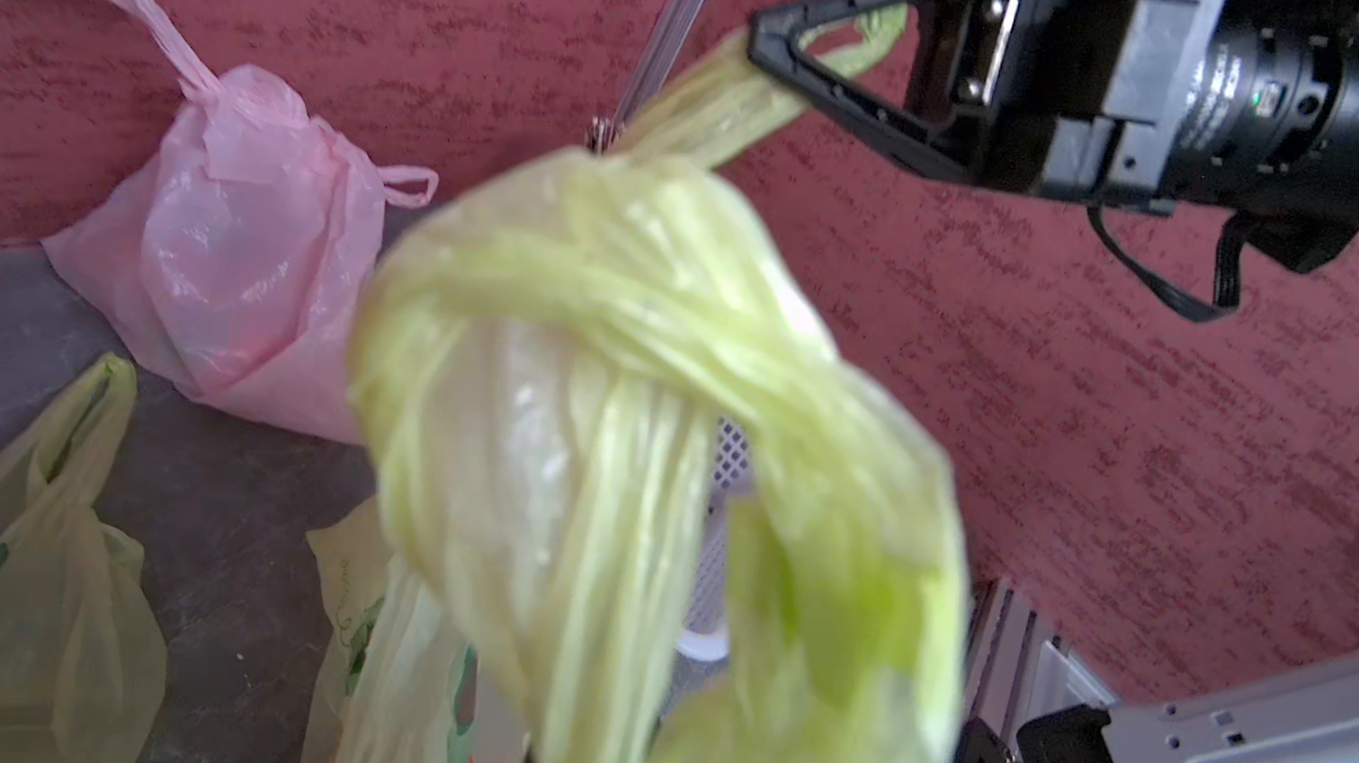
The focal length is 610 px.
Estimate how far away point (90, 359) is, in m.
0.432
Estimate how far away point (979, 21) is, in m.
0.180
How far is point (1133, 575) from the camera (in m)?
0.631
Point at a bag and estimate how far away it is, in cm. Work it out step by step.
Position in the image: (221, 259)
Endpoints: (109, 320), (279, 78)
Size in pixels = √((279 − 109)² + (320 − 78)²) = 296 px
Actual size ≈ 19.9 cm
Depth = focal length × actual size / size in pixels = 610 × 19.9 / 296 = 41.0 cm
